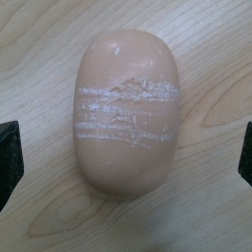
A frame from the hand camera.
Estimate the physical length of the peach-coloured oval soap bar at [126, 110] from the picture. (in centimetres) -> 9.0 centimetres end to end.
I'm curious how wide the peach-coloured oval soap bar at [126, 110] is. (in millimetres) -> The peach-coloured oval soap bar at [126, 110]: about 56 millimetres.
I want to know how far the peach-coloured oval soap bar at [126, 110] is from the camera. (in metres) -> Somewhere near 0.117 metres.
